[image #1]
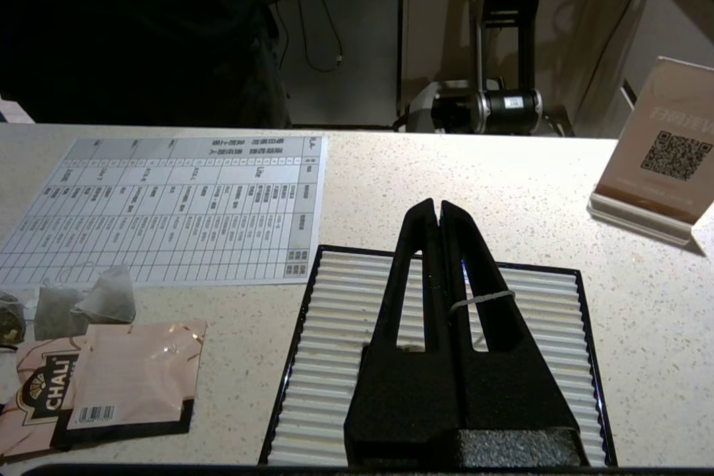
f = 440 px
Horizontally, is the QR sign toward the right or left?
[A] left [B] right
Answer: B
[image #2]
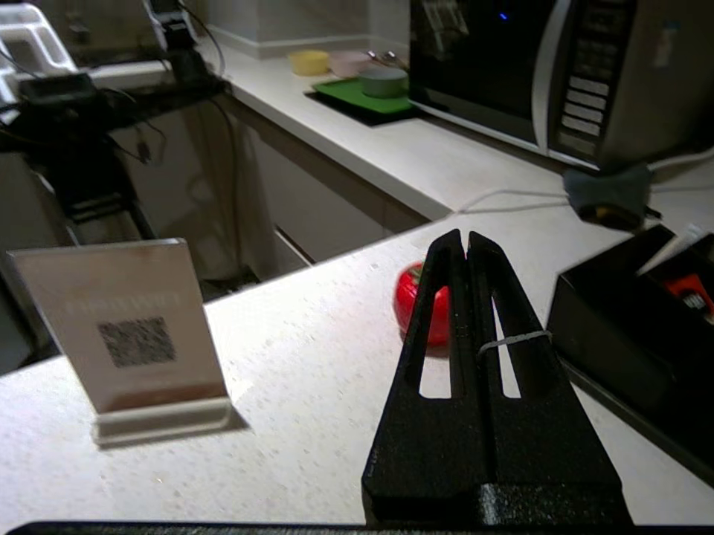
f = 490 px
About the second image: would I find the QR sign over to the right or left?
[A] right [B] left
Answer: B
